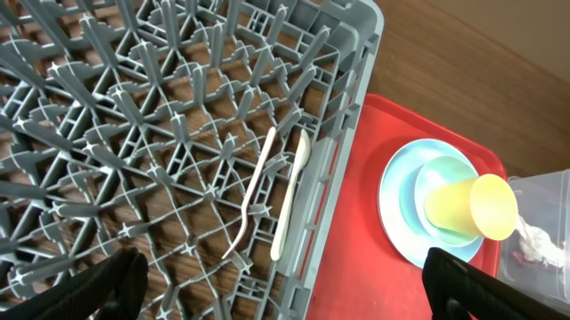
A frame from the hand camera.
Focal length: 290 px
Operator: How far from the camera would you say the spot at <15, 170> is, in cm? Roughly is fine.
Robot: The camera is 29 centimeters from the spot at <15, 170>.
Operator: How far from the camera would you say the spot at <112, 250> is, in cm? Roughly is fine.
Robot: 29 centimeters.
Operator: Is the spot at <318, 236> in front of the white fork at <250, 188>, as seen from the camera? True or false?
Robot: true
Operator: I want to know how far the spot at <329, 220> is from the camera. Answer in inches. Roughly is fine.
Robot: It's roughly 11 inches from the lens.
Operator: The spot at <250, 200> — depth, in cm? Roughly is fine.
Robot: The camera is 34 centimeters from the spot at <250, 200>.
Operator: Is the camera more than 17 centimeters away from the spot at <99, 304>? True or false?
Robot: false
